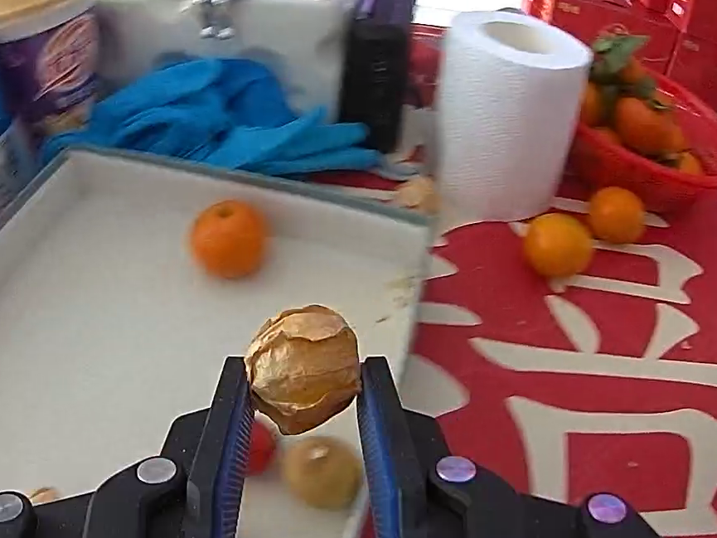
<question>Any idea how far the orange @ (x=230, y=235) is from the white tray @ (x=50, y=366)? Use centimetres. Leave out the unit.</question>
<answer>10.1</answer>
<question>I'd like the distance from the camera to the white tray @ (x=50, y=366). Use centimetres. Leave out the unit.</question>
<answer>20.4</answer>
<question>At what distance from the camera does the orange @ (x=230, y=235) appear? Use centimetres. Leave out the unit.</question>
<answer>22.3</answer>
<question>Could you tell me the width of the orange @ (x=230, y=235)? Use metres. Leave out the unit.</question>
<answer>0.035</answer>
